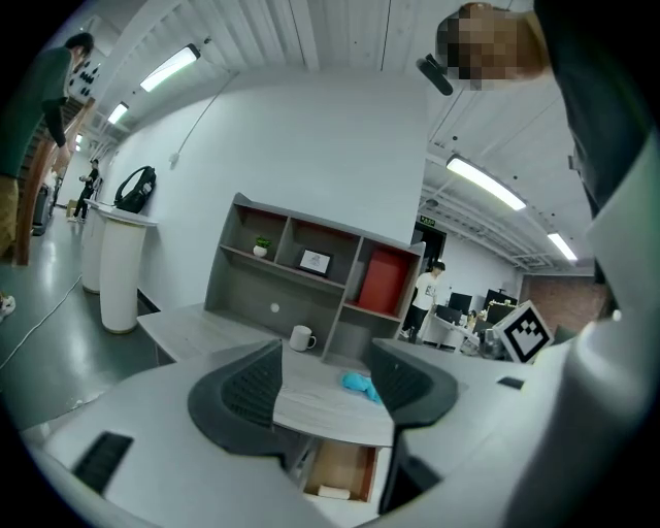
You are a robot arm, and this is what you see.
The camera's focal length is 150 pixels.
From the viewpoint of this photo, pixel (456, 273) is 125.6 inches away.
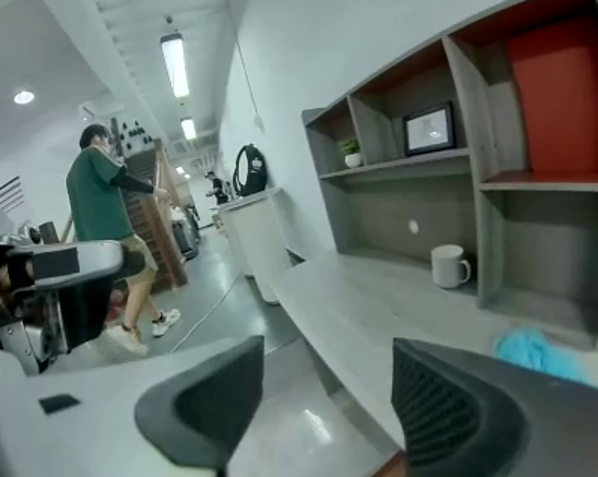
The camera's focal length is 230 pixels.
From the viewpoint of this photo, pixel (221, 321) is 63.0 inches away.
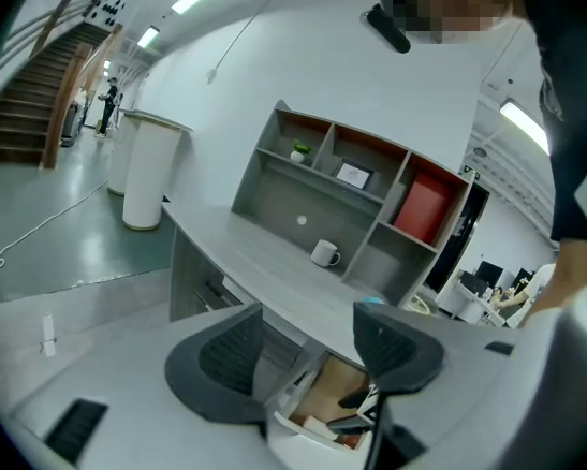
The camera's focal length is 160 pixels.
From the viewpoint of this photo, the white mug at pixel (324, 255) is 25.7 inches away.
